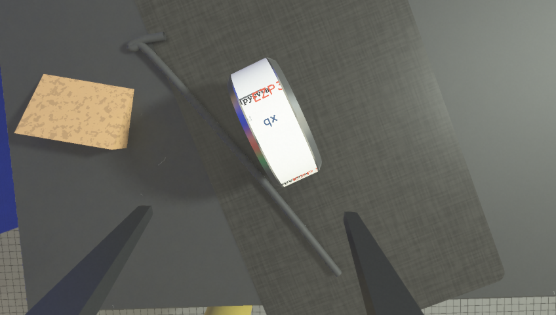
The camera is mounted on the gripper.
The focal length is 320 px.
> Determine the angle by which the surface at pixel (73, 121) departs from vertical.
65 degrees
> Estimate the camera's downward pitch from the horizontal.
85 degrees
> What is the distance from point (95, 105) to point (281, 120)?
17.0 cm
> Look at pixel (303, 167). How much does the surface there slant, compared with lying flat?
50 degrees
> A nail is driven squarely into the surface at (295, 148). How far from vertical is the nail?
27 degrees
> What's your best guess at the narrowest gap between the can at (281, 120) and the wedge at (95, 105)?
9.2 cm
